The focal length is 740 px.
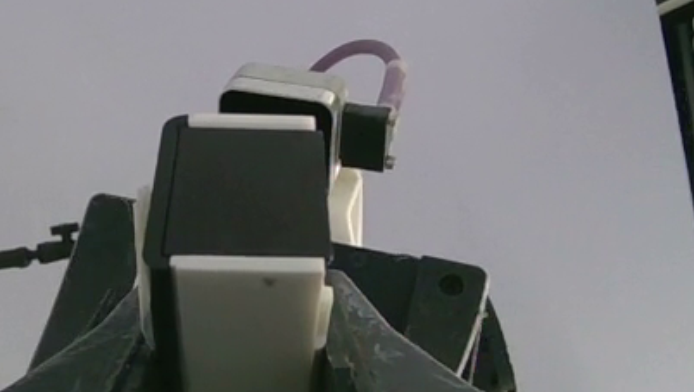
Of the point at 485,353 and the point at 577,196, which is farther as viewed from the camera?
the point at 577,196

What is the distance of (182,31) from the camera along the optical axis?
912mm

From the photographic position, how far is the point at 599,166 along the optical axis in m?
0.971

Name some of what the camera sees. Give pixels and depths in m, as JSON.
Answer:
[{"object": "remote", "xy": [247, 354], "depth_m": 0.100}]

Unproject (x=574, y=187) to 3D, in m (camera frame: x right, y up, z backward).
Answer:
(0.280, 0.011, -0.967)

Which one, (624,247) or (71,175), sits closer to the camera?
(71,175)

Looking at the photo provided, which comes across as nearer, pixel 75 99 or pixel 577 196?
pixel 75 99

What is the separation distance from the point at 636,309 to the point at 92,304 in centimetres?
86.7

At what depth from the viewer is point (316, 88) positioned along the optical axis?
0.863 ft

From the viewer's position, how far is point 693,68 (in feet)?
8.902

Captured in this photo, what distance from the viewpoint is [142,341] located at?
99 millimetres

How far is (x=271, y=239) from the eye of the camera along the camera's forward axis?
9.2cm

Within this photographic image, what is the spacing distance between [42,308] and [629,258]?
0.728 m

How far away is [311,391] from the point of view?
0.108 metres

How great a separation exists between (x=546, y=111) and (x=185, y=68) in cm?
45.8

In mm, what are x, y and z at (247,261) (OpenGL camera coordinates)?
(-12, -8, -90)

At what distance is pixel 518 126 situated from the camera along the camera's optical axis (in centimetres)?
96.4
